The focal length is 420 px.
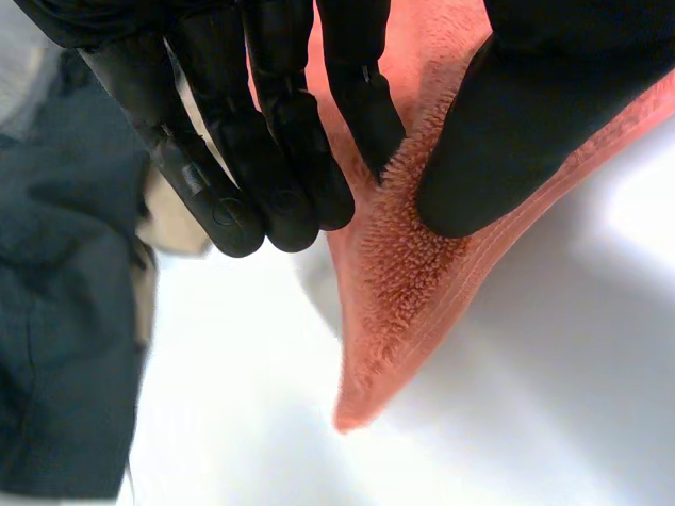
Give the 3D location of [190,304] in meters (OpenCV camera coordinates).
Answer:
(-0.096, 0.033, 0.273)

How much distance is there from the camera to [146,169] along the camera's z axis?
293 mm

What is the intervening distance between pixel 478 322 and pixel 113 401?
0.740 feet

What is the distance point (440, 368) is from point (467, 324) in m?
0.024

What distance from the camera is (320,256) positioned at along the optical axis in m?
0.239

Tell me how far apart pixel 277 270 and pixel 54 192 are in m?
0.155

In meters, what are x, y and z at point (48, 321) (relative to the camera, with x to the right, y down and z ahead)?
(-0.188, 0.044, 0.270)

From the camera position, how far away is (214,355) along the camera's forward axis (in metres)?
0.252

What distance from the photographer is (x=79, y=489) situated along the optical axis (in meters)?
0.250

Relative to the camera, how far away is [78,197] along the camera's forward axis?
271 millimetres

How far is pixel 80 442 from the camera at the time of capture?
25.7 centimetres

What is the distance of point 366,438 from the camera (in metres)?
0.201

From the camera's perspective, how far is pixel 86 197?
0.273 meters

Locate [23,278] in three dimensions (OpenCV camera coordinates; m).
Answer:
(-0.204, 0.017, 0.270)

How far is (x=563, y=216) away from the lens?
7.33 inches

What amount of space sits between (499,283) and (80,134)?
13.61 inches
